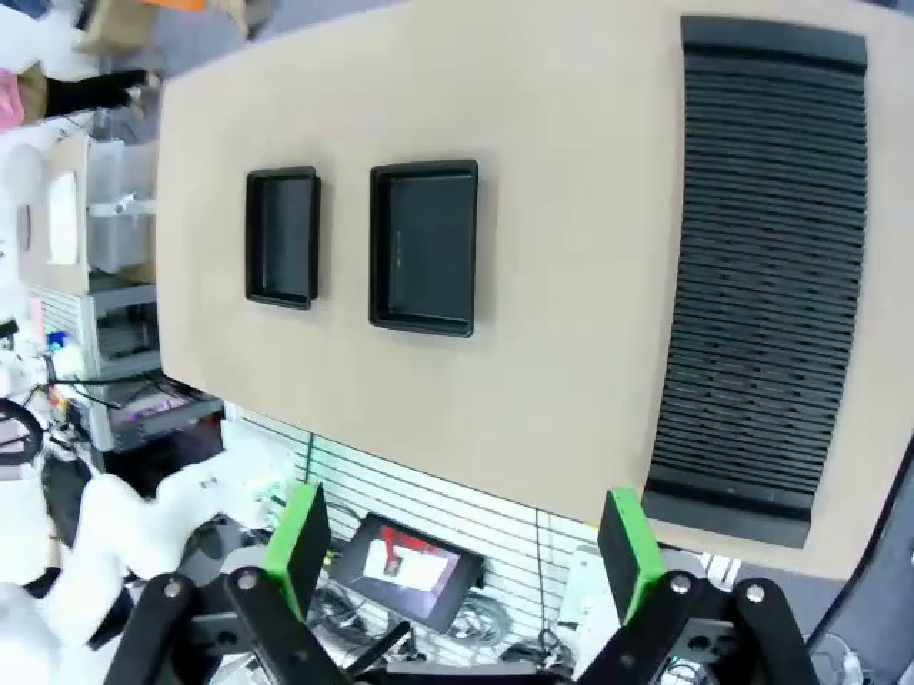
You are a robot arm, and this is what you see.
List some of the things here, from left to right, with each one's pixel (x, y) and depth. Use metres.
clear plastic bin: [116, 169]; 1.636 m
black rectangular tray: [283, 206]; 0.680 m
black rectangular tray: [423, 216]; 0.577 m
black tablet device: [423, 578]; 0.793 m
white wire rack: [527, 551]; 0.761 m
black slatted rack: [767, 288]; 0.398 m

